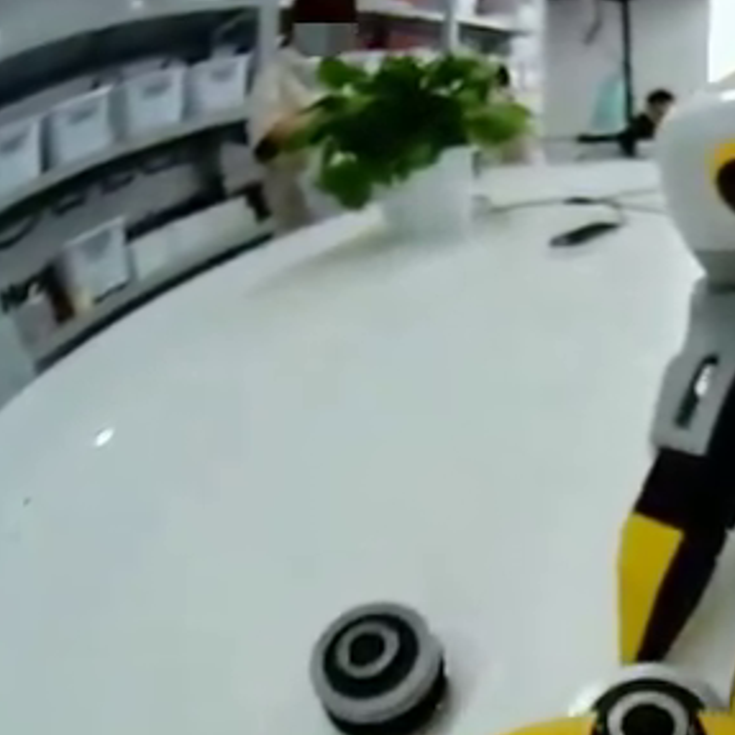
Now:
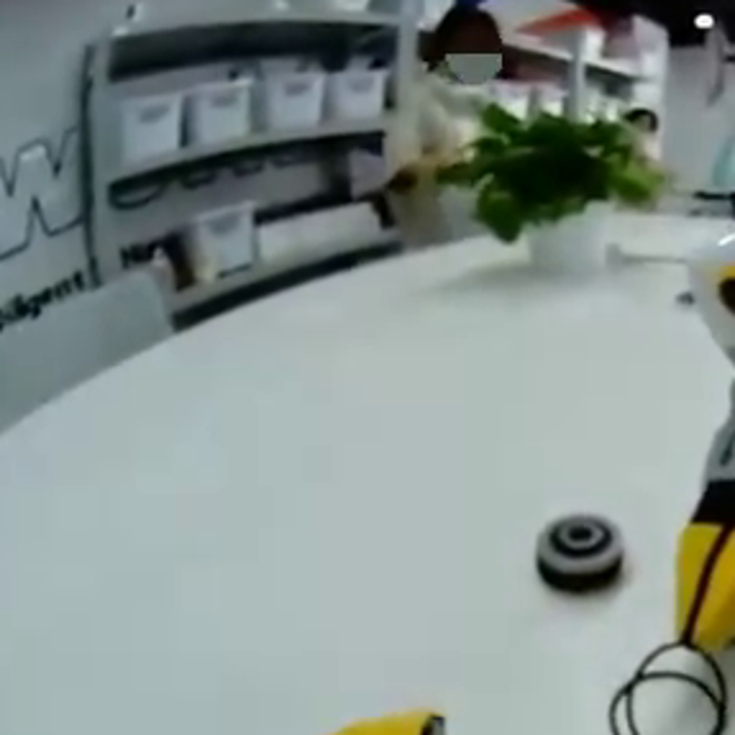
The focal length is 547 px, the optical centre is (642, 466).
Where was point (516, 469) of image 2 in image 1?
[315, 516]
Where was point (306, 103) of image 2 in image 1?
[166, 102]
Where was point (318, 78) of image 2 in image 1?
[178, 73]
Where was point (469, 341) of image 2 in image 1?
[300, 333]
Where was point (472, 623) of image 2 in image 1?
out of view
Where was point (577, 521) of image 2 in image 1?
[367, 618]
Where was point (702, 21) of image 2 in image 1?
out of view
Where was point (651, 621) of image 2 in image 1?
out of view
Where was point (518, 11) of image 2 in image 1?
out of view
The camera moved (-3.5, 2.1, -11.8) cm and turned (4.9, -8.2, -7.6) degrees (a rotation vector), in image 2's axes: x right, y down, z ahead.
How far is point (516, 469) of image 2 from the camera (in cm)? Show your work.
In image 1: (315, 516)
Lens distortion: too large to triangulate
Depth ≈ 34.5 cm
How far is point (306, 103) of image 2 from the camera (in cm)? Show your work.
In image 1: (166, 102)
Lens distortion: too large to triangulate
Depth ≈ 152.8 cm
